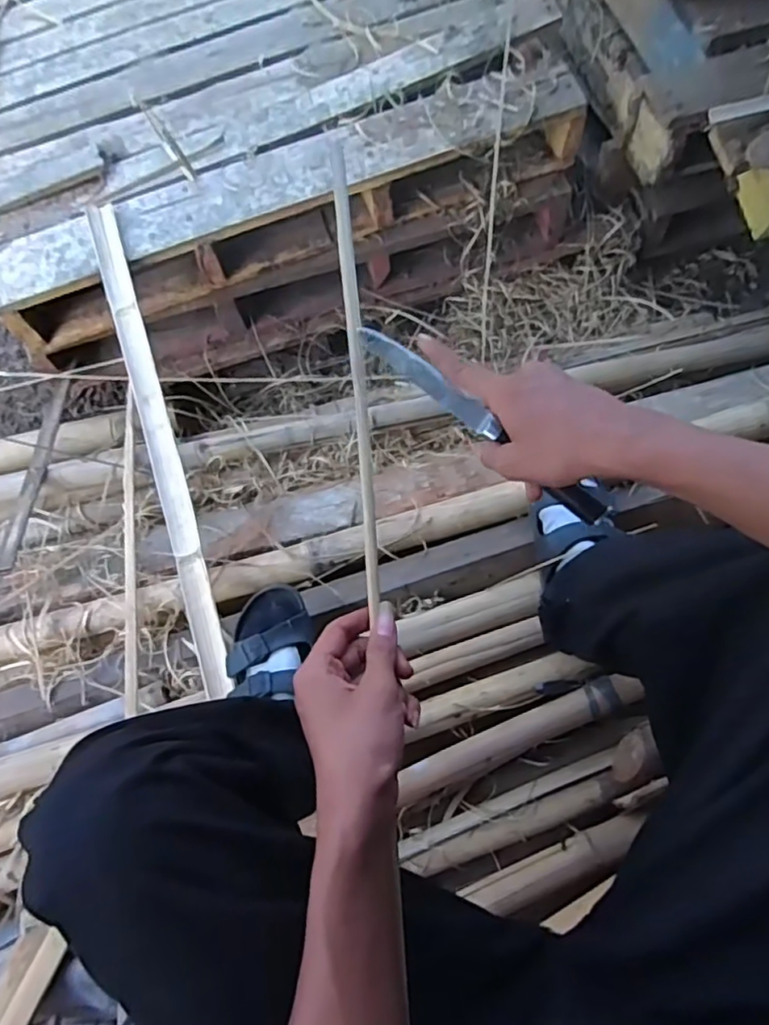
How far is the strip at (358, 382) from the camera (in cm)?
46.1
